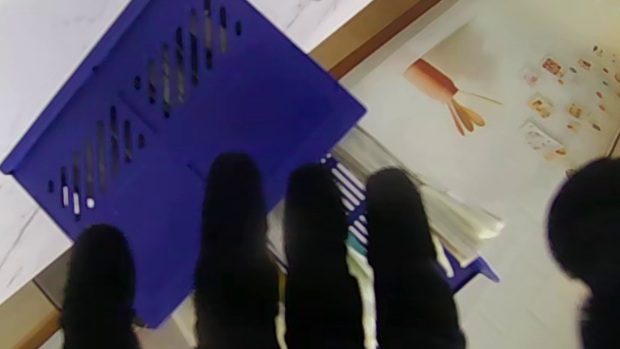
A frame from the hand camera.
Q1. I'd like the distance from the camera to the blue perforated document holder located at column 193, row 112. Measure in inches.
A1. 8.7 inches.

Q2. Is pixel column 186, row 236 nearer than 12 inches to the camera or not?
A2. Yes.

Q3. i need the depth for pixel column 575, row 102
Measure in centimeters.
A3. 65.1 centimeters.

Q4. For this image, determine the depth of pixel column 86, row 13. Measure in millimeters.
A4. 225 millimeters.

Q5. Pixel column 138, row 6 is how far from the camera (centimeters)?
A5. 22.2 centimeters.

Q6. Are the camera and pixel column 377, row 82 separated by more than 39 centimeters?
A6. Yes.

